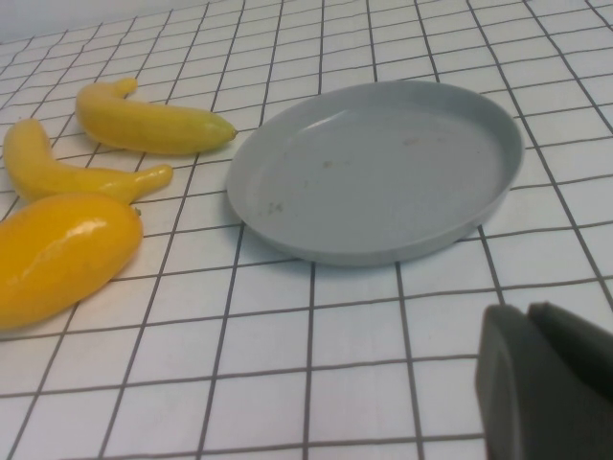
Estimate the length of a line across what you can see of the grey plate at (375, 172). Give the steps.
Real size ≈ 18.4 cm
Edge pixels: (230, 199), (522, 147)
Size in the image = √((522 - 230)² + (199 - 147)²) = 297 px
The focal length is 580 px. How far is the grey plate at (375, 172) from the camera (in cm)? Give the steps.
Distance from the camera = focal length · real size / size in the image = 580 · 18.4 / 297 = 35.9 cm
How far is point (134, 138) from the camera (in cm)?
45.7
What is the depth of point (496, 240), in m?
0.33
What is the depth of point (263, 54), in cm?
57.9
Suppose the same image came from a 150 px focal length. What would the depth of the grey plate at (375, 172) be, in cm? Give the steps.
Distance from the camera = focal length · real size / size in the image = 150 · 18.4 / 297 = 9.3 cm
